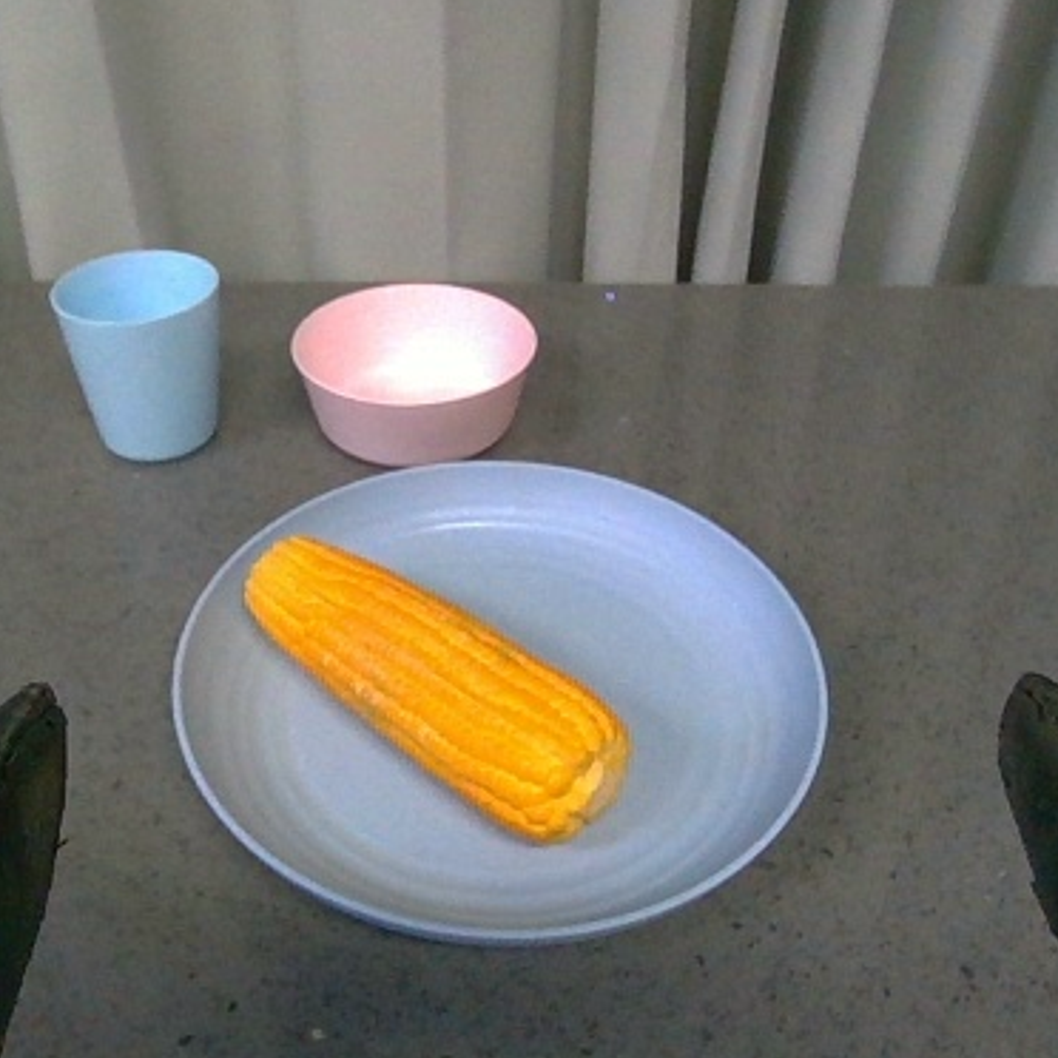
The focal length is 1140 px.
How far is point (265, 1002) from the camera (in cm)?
32.3
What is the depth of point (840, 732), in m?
0.408
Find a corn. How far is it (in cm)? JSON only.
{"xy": [513, 735], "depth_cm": 35.0}
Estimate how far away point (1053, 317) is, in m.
0.697
